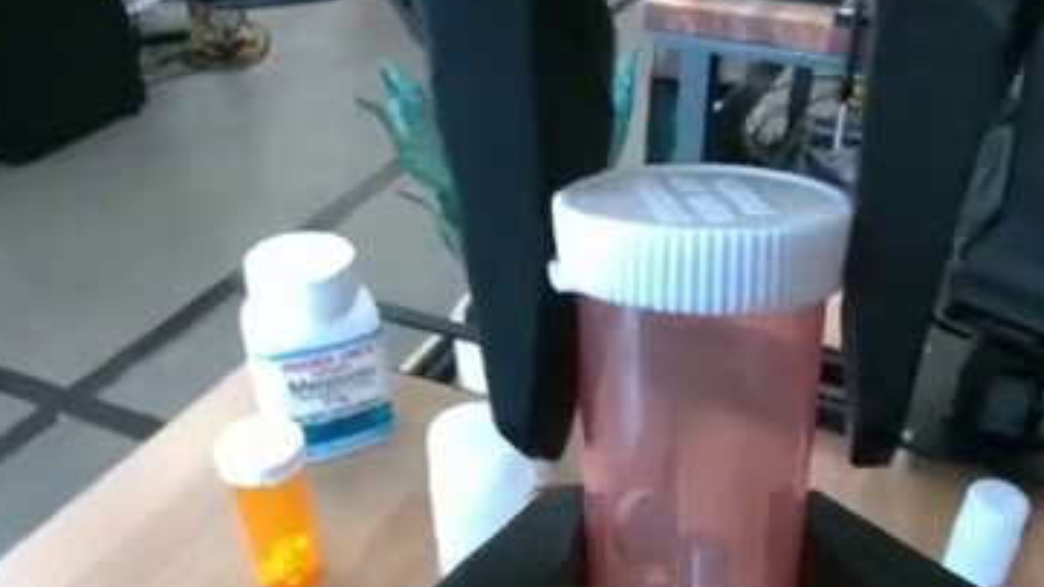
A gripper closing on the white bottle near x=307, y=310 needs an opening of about 5 centimeters.
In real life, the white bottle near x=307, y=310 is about 9 centimeters long.
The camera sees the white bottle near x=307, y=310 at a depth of 34 centimeters.
